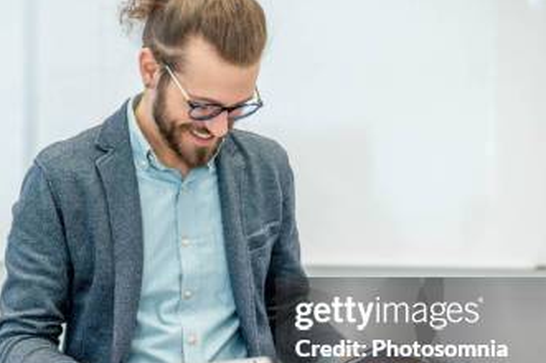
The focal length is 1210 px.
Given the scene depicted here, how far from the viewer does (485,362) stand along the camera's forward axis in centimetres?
273

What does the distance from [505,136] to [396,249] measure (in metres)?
0.56

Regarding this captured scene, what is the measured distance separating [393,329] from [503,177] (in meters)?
1.85

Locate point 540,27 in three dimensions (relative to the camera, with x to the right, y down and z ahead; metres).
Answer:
(0.94, -0.54, 4.38)

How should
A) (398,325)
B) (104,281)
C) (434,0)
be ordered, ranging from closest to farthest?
(104,281), (398,325), (434,0)

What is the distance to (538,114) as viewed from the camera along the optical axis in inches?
172

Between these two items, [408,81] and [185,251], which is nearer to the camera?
[185,251]

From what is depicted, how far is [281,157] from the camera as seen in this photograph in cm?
214

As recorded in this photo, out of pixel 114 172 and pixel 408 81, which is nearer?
pixel 114 172

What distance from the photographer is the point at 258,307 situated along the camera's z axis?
1992 millimetres

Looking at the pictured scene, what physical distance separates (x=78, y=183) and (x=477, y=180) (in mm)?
2690

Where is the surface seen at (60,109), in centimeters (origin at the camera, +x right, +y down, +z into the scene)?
(-78, -26, 440)

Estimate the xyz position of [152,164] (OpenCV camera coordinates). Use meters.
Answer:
(-0.20, -0.03, 1.97)

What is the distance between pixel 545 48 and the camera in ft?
14.4

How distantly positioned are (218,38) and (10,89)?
270cm

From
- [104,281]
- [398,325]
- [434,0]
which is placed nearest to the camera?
[104,281]

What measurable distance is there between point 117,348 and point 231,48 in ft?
1.63

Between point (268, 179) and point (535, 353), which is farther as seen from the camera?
point (535, 353)

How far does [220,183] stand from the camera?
199cm

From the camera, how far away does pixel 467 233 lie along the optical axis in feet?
14.4

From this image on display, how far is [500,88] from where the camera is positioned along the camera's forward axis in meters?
4.39

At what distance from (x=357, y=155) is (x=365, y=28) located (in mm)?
456

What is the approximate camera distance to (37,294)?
189 cm
